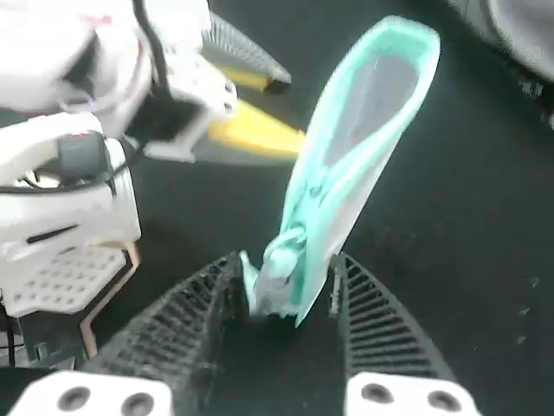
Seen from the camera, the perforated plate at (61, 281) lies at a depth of 26 centimeters.
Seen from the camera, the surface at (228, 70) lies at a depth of 24 centimeters.
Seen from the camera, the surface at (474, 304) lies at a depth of 35 centimeters.
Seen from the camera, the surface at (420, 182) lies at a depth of 39 centimeters.
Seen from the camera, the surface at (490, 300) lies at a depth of 36 centimeters.
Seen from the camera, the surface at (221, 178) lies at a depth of 36 centimeters.
